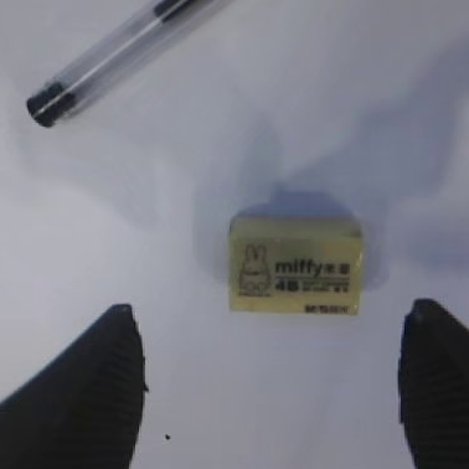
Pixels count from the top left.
Input: how far left or right do the fingers have to go to be in line with the eraser
Output: 0.007 meters to the right.
Input: Along the gripper's axis, how far is the eraser ahead of the jaws?
Output: 0.024 meters.
